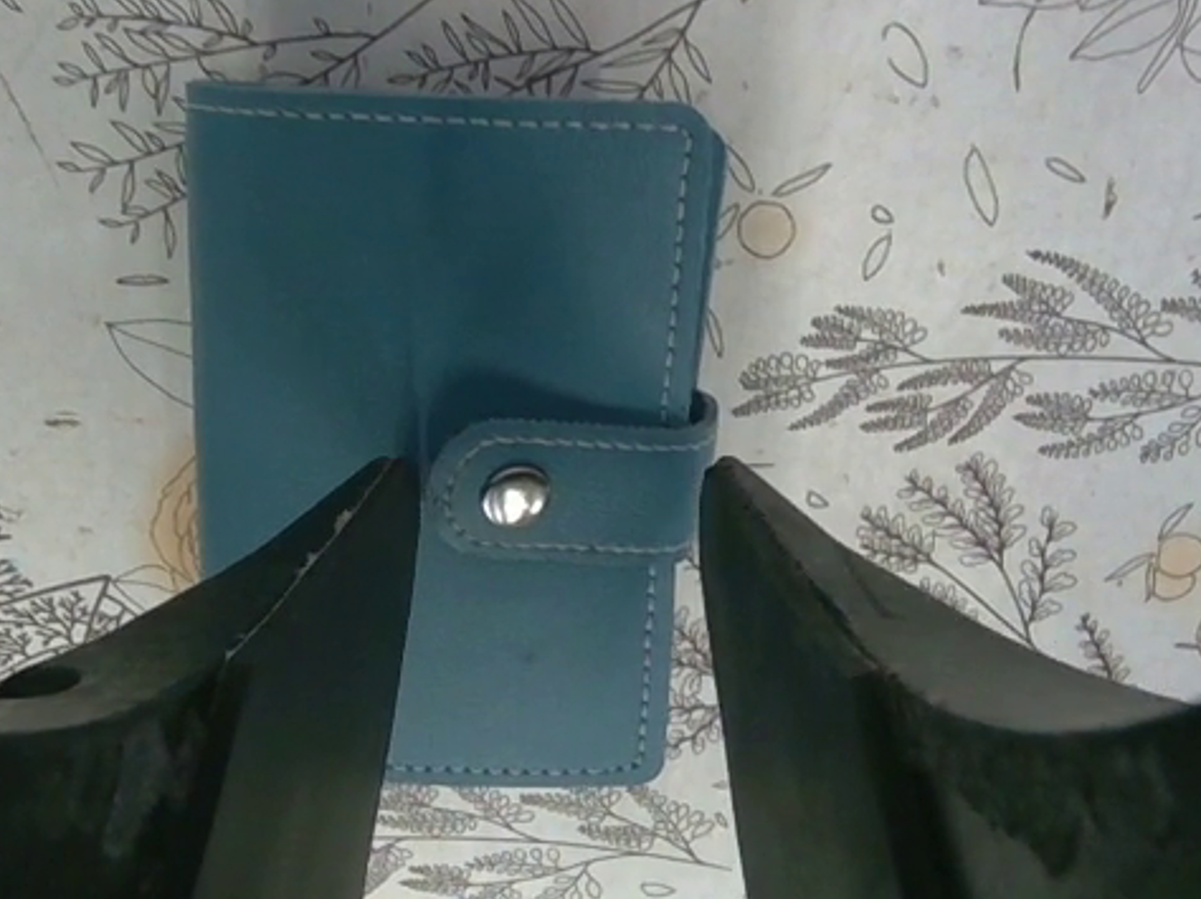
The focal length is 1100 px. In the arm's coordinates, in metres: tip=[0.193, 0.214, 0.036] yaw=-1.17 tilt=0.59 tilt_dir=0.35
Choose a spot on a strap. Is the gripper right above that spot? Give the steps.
Strap: pixel (619, 469)
Where the gripper would land: (554, 476)
Error right in the image ≈ 0.010 m
Error up in the image ≈ 0.000 m
Image right, in the arm's axes = (cos(yaw), sin(yaw)) = (cos(-1.17), sin(-1.17)) = (0.390, -0.921)
Image up, in the arm's axes = (-sin(yaw), cos(yaw)) = (0.921, 0.390)
Move = error right × image right + error up × image up = 0.010 × (0.390, -0.921) + 0.000 × (0.921, 0.390) = (0.004, -0.009) m
Target = tip + move = (0.193, 0.214) + (0.004, -0.009) = (0.197, 0.205) m
Length of the move = √(0.004² + (-0.009)²) = 0.010 m
Lined up (within 0.02 m)? 0.010 < 0.02, so yes
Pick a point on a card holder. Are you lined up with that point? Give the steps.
Card holder: pixel (449, 241)
Where the gripper would land: (554, 476)
Error right in the image ≈ -0.013 m
Error up in the image ≈ 0.033 m
Image right, in the arm's axes = (cos(yaw), sin(yaw)) = (cos(-1.17), sin(-1.17)) = (0.390, -0.921)
Image up, in the arm's axes = (-sin(yaw), cos(yaw)) = (0.921, 0.390)
Move = error right × image right + error up × image up = -0.013 × (0.390, -0.921) + 0.033 × (0.921, 0.390) = (0.025, 0.025) m
Target = tip + move = (0.193, 0.214) + (0.025, 0.025) = (0.218, 0.239) m
Length of the move = √(0.025² + 0.025²) = 0.035 m
Lined up (within 0.02 m)? 0.035 ≥ 0.02, so no
